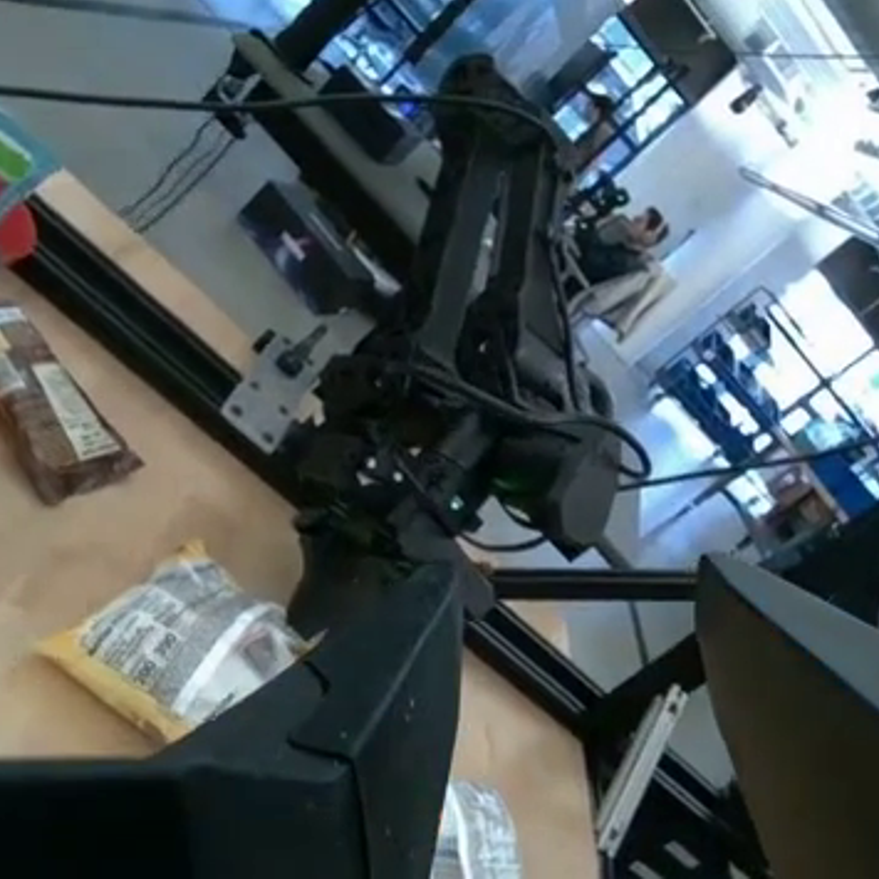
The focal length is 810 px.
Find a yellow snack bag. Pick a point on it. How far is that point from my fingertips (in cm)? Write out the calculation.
Where the fingertips would meet: at (573, 581), depth ≈ 11.0 cm
Yellow snack bag: at (177, 652), depth ≈ 38.8 cm
Forward = object depth − fingertip depth = 38.8 − 11.0 = 27.8 cm
Right of the fingertips ≈ -16.6 cm
Down from the fingertips ≈ 8.3 cm
Straight-line distance = √(forward² + right² + down²) = √(27.8² + (-16.6)² + 8.3²) = 33.4 cm
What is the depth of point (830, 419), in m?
5.048
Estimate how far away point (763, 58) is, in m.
4.789
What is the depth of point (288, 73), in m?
0.932
